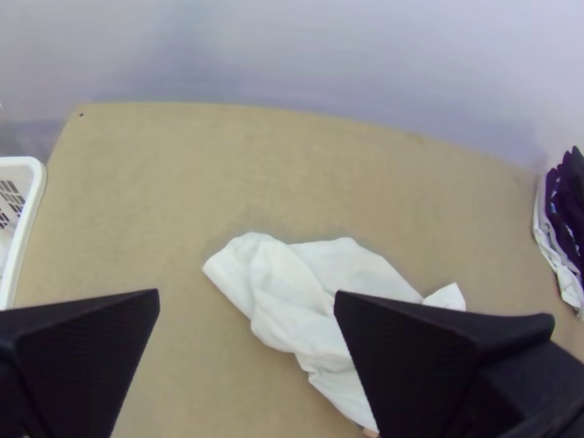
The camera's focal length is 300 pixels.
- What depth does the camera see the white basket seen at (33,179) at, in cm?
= 29.5
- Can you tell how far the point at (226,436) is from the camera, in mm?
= 237
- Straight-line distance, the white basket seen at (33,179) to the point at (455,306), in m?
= 0.605
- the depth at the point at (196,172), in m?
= 0.366
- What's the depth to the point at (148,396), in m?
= 0.237
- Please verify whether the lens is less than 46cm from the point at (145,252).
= yes
